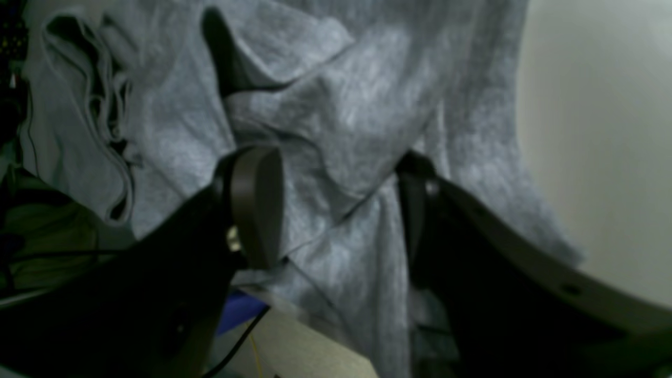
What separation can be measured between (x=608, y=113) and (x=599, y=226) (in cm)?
3.5

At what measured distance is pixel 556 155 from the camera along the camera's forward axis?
0.307 ft

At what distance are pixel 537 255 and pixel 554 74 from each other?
0.066 metres

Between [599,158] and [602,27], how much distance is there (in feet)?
0.126

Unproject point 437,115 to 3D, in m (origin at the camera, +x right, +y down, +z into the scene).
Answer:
(0.037, -0.027, 0.105)

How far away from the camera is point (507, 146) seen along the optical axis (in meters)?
0.101

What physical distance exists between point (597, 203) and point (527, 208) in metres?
0.019

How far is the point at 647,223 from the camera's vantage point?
0.083m

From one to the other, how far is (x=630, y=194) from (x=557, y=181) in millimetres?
18

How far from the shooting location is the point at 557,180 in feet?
0.309

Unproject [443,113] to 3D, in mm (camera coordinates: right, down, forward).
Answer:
(39, -28, 106)

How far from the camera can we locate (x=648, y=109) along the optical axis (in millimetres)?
80

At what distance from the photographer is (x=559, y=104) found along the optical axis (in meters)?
0.091

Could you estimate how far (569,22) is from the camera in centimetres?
8.7

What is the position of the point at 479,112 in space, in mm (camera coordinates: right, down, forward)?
(51, -28, 103)

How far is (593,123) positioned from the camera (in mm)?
87

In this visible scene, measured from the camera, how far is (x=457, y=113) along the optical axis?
0.105 meters

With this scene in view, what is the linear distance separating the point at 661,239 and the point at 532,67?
0.063 meters
